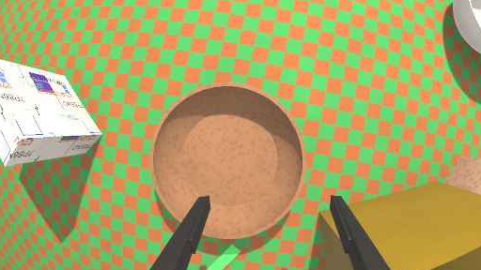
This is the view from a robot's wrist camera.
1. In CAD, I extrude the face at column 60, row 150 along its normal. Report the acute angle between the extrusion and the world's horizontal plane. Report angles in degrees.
0°
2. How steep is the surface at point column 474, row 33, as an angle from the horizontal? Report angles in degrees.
81°
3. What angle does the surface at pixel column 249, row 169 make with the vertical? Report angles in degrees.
90°
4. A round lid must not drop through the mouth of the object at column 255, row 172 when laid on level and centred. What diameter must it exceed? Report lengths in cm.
11 centimetres
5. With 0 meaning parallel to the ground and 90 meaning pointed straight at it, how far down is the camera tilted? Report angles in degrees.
87°
